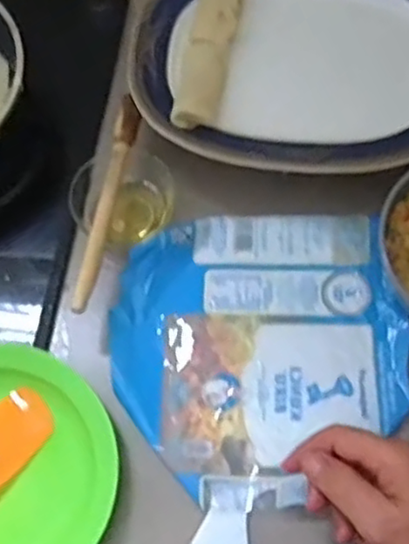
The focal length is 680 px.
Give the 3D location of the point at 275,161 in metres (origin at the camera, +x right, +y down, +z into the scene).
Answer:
(0.061, -0.094, 0.590)

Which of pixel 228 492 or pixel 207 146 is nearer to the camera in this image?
pixel 228 492

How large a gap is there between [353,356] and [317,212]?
13.6 centimetres

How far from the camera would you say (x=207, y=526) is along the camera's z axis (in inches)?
20.29

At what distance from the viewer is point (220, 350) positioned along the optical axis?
1.870 ft

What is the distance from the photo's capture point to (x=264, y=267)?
60.1 cm

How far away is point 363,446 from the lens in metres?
0.45

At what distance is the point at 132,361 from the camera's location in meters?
0.57

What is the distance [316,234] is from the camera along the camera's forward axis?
1.995ft

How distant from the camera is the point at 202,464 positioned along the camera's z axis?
0.53m

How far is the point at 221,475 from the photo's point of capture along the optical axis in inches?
20.83

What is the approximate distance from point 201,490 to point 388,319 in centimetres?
21.2

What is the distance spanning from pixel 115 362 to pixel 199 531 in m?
0.15

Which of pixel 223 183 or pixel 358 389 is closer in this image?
pixel 358 389

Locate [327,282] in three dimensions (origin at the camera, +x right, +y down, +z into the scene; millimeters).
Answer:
(107, 10, 592)

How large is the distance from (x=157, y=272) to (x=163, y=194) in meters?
0.08

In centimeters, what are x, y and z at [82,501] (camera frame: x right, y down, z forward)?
(-9.6, 18.2, 52.4)

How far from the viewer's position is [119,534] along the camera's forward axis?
1.709 ft

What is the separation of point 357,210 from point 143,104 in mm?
209

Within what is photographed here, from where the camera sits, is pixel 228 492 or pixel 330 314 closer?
pixel 228 492

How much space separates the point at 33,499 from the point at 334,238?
1.104 ft
